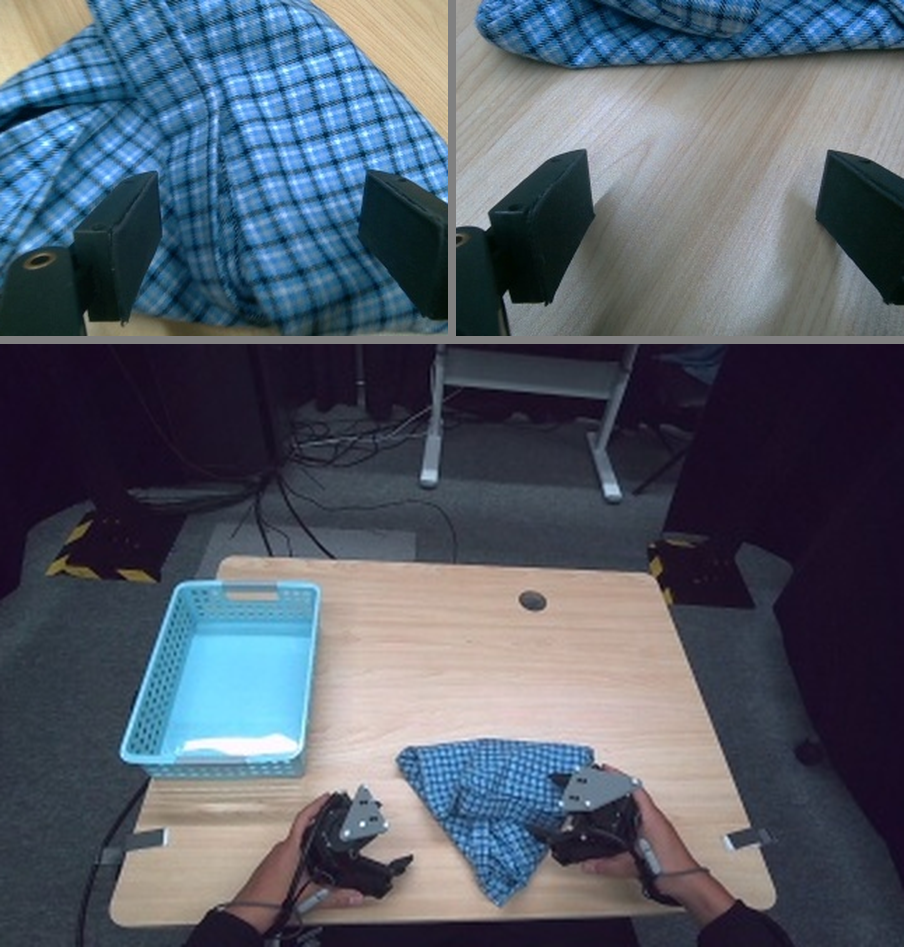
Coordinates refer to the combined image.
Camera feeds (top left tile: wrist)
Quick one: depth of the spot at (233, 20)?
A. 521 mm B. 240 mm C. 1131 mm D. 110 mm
D. 110 mm

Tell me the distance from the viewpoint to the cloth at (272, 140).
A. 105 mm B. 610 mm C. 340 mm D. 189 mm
A. 105 mm

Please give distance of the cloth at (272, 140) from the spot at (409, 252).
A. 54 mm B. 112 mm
A. 54 mm

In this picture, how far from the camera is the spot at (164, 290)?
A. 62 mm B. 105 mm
B. 105 mm

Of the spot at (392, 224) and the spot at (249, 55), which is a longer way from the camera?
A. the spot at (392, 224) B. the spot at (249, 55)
B. the spot at (249, 55)

